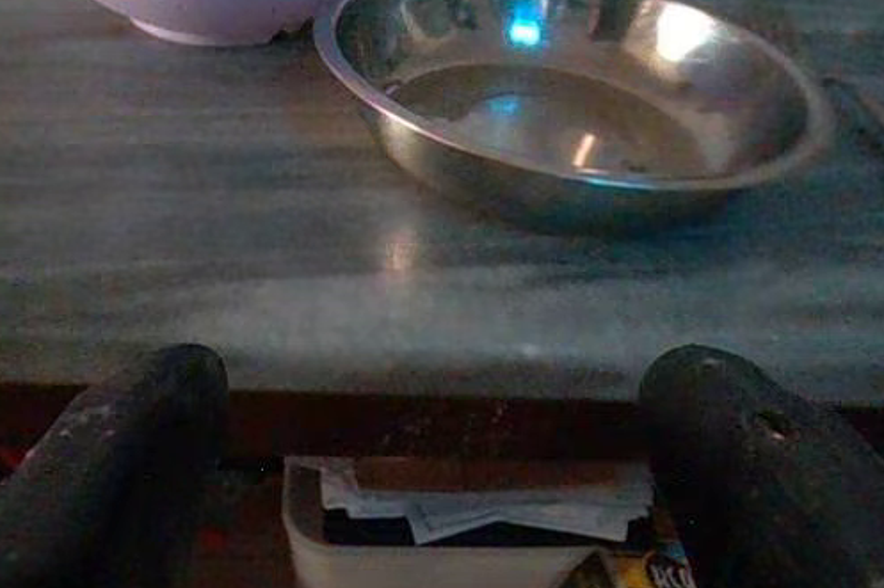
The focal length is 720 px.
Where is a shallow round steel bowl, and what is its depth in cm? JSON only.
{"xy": [561, 102], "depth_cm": 23.9}
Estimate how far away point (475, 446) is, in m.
0.163
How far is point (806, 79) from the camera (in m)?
0.210
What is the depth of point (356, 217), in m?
0.188
